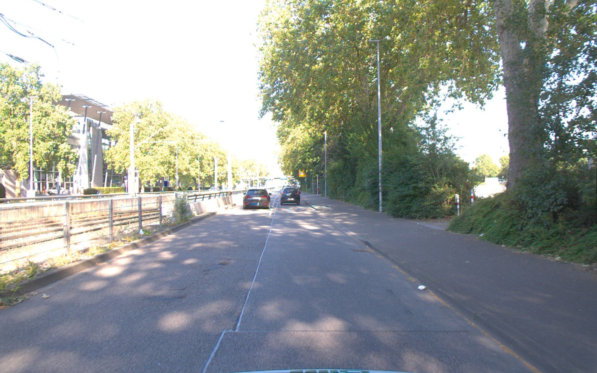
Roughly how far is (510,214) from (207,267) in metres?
6.97

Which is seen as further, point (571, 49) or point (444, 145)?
point (444, 145)

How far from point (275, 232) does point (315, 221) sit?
607 centimetres

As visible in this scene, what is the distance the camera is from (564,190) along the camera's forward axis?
10447 mm

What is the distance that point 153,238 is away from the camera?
562 inches

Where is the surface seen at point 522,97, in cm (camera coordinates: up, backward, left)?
(178, -1087, -474)

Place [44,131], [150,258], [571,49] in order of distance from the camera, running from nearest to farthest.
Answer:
[571,49]
[150,258]
[44,131]

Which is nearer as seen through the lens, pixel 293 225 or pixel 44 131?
pixel 293 225

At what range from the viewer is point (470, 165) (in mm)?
20733

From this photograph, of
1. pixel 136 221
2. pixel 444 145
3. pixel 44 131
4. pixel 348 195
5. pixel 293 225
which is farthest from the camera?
pixel 44 131

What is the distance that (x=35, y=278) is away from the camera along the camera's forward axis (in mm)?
7565

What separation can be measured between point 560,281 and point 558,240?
2931mm

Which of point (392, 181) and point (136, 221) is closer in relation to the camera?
point (136, 221)

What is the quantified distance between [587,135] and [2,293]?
10.5 meters

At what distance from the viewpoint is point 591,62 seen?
9475 mm

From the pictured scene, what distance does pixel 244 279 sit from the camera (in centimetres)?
847

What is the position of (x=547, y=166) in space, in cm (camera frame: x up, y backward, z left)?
(34, -1051, -511)

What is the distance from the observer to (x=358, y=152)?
31251 millimetres

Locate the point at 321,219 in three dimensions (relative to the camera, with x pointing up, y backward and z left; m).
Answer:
(-1.69, -24.49, -0.87)

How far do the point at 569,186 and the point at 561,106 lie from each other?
62.3 inches

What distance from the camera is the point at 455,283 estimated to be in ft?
25.0

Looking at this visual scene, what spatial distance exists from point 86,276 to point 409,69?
14367 millimetres

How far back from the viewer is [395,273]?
918 centimetres
